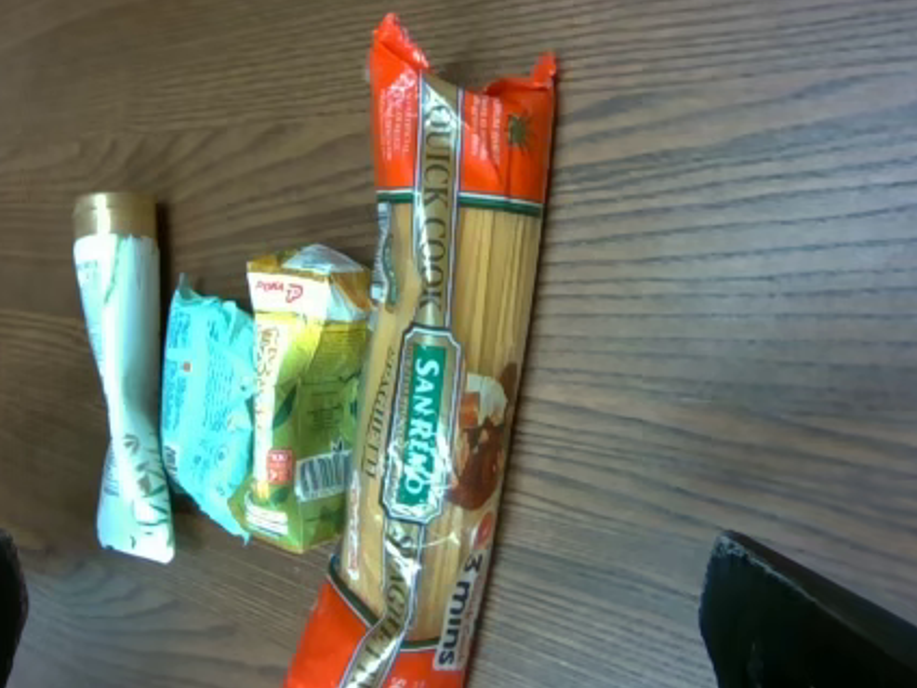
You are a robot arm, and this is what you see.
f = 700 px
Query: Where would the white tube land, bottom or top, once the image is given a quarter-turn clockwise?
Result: Top.
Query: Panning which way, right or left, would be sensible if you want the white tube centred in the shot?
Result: Left.
